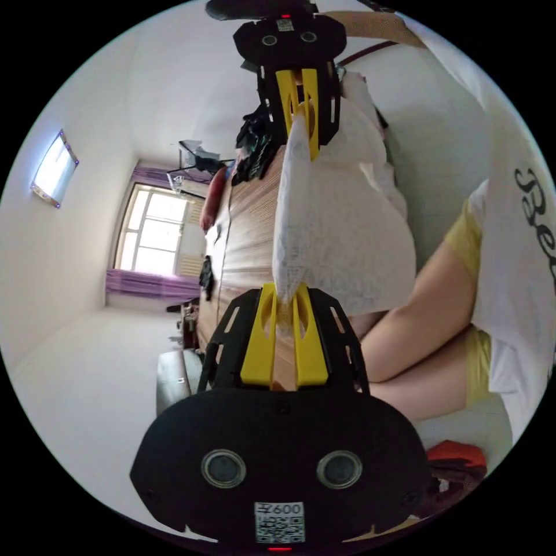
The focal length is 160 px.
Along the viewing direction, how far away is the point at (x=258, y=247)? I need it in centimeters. It's 94.6 cm away.
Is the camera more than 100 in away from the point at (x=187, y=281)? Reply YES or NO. YES.
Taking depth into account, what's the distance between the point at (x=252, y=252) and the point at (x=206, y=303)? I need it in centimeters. 129.0 cm or so.
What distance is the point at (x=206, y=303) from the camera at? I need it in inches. Approximately 76.0 in.
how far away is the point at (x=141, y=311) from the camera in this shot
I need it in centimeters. Around 413.6 cm.
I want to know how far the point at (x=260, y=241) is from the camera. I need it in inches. Estimated at 36.4 in.
